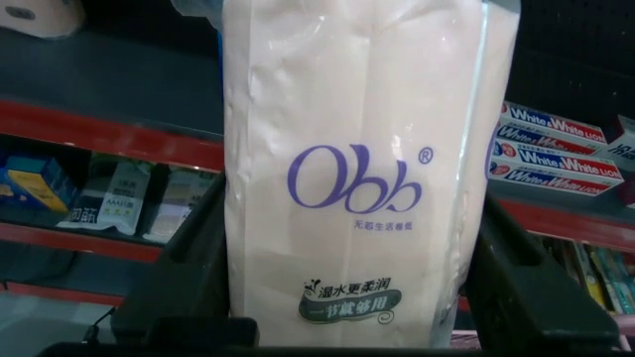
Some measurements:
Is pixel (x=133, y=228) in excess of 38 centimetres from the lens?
Yes
